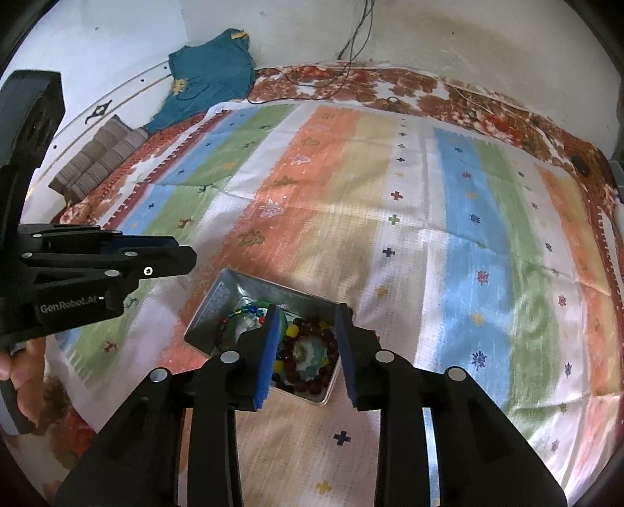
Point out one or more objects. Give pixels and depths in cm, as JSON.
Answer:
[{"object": "striped bedspread", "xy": [428, 218], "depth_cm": 33.3}]

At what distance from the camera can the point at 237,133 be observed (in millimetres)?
548

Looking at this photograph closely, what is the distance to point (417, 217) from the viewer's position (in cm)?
33.7

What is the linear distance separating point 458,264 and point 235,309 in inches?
11.71

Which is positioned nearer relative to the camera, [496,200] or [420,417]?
[420,417]

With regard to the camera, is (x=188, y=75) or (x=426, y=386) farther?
(x=188, y=75)

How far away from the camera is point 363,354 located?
8.6 cm

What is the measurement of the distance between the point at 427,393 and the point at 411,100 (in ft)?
2.65

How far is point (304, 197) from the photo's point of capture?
1.266ft

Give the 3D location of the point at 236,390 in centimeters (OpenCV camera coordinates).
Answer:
(-2.5, 4.5, 6.7)

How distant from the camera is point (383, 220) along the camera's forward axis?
0.34 m

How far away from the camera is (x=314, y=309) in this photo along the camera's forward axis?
0.777 feet

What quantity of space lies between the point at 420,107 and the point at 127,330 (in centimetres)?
88.3

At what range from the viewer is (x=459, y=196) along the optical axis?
36.0cm

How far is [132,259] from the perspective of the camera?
0.310 ft

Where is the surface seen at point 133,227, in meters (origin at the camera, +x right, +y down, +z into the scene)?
(-0.360, -0.055, 0.386)

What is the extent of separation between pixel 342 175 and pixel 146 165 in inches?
22.00
